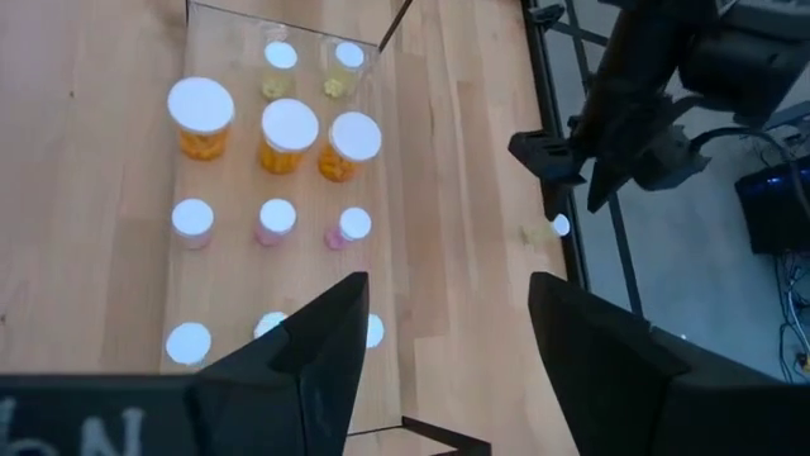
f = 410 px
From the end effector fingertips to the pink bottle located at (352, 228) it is twenty-three centimetres.
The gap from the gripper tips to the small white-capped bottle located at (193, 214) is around twenty-four centimetres.
